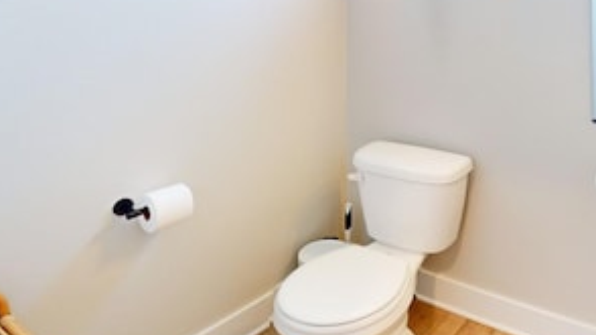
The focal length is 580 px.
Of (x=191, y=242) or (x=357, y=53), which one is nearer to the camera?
(x=191, y=242)

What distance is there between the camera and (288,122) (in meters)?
2.21

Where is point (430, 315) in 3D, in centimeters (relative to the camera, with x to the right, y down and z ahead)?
(52, 56, 224)

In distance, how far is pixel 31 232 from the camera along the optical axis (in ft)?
5.33

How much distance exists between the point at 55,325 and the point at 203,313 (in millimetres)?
485

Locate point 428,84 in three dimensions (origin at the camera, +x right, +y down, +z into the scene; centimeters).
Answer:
(50, -32, 213)

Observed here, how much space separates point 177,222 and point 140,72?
1.52ft

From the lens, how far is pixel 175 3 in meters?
1.79

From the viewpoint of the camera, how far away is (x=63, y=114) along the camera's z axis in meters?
1.63

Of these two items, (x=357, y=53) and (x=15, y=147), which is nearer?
(x=15, y=147)

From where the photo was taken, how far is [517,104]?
6.21 ft

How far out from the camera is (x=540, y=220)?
1.92 metres

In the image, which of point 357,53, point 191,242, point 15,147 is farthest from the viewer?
point 357,53

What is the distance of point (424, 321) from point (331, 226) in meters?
0.56

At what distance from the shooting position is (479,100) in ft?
6.54

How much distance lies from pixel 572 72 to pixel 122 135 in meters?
1.38

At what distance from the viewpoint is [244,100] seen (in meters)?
2.05

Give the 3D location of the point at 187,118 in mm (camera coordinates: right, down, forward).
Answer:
(-328, -158, 1890)

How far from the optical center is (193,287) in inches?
79.2

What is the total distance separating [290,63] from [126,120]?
0.67 metres

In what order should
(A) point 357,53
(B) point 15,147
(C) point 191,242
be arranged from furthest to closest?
(A) point 357,53
(C) point 191,242
(B) point 15,147

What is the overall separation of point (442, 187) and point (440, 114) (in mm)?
313

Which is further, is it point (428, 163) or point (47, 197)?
point (428, 163)
